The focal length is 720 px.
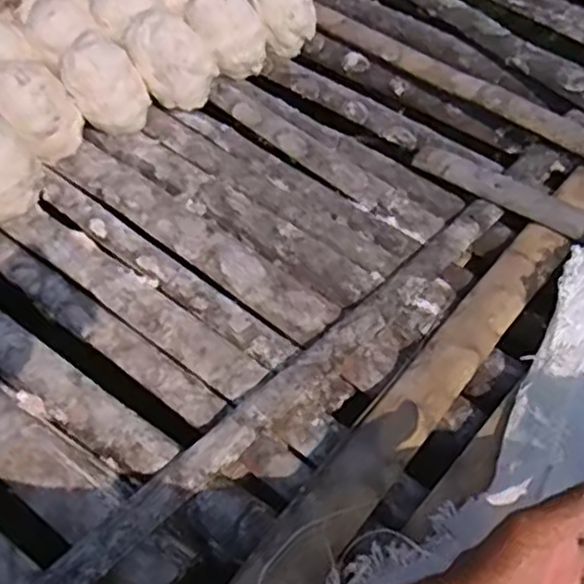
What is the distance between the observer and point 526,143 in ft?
2.62

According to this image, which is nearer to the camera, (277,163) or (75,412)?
(75,412)

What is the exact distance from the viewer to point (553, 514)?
0.38 m

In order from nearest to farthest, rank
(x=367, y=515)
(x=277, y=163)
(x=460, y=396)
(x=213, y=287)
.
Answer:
1. (x=367, y=515)
2. (x=460, y=396)
3. (x=213, y=287)
4. (x=277, y=163)

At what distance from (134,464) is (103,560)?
8.0 centimetres

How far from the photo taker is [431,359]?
623 millimetres

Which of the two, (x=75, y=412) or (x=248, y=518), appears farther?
(x=75, y=412)

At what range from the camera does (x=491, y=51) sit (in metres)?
0.87

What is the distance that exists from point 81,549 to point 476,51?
2.312ft

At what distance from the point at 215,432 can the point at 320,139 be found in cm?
37.9

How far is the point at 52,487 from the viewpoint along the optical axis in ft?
1.91

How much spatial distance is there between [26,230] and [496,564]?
56.6 cm

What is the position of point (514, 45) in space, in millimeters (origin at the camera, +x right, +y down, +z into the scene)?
(268, -297, 856)

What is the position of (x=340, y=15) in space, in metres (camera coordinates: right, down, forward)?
(0.065, -0.367, 0.952)

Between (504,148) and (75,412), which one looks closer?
(75,412)

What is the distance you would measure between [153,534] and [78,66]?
0.48 m

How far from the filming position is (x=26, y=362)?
65.0cm

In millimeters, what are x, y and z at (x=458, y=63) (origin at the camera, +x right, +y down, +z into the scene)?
(207, -284, 885)

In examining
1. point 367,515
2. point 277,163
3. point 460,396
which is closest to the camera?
point 367,515

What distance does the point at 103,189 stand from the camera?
0.78 m

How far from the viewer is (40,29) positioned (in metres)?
0.81

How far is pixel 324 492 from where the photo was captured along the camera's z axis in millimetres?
558

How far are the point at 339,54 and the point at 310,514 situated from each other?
0.60 meters
